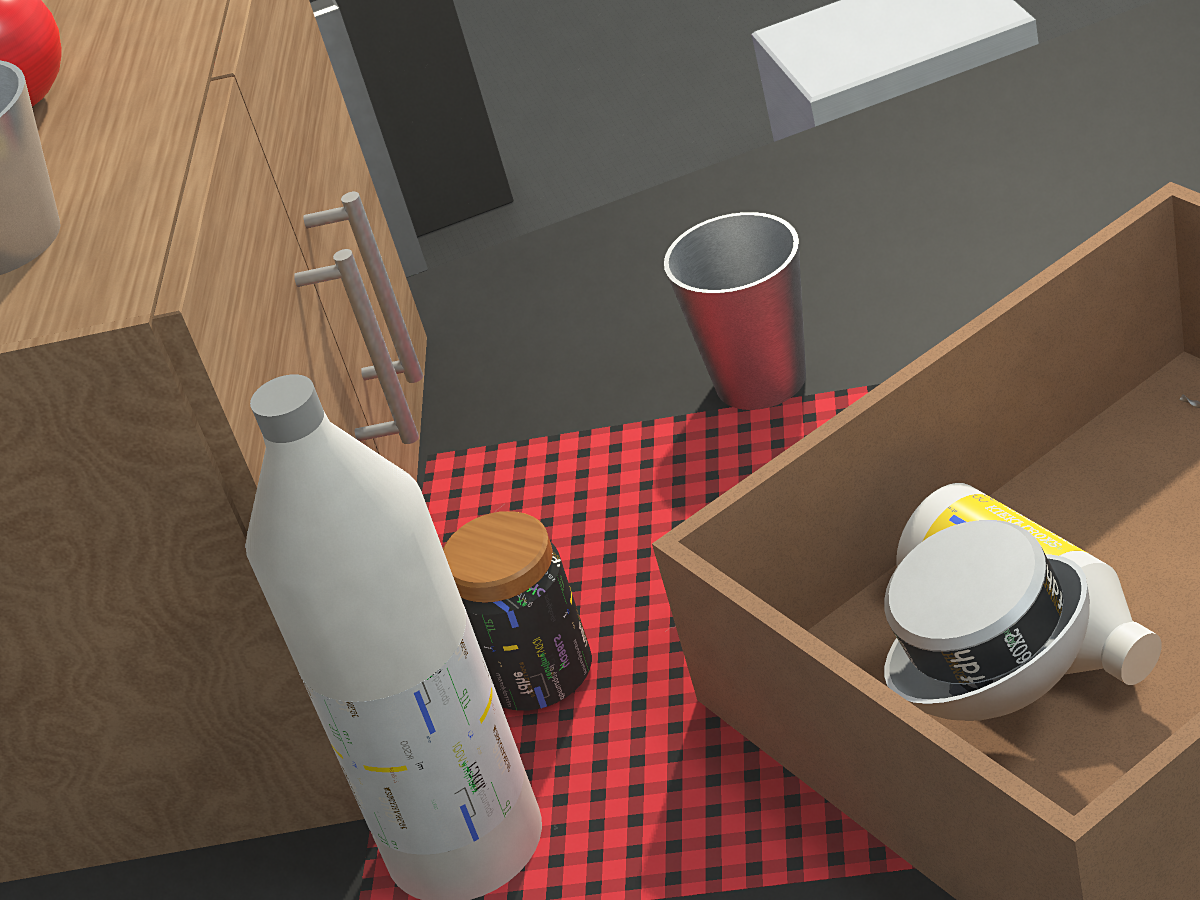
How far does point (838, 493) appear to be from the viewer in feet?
3.937

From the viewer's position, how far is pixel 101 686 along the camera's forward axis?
1135 millimetres

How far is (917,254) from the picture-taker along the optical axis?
1493mm

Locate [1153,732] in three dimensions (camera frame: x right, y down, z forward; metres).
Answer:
(0.285, 0.146, 1.118)

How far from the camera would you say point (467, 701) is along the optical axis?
1076 millimetres

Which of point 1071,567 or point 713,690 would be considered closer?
point 1071,567

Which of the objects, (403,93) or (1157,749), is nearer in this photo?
(1157,749)

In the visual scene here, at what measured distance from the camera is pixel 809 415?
54.54 inches

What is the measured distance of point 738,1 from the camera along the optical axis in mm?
3600

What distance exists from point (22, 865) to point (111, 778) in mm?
92

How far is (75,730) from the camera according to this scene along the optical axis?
3.789 feet

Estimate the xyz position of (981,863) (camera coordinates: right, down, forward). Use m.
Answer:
(0.180, 0.195, 1.021)

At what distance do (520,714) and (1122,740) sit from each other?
0.337m

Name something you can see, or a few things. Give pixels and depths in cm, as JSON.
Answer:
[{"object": "can", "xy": [974, 601], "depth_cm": 106.7}, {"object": "jar", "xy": [520, 609], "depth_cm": 118.4}]

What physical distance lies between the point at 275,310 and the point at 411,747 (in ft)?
0.823

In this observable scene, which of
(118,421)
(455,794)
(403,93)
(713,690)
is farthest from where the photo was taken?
(403,93)

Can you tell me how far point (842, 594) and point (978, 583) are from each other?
17.2 centimetres

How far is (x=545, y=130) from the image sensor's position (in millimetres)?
3420
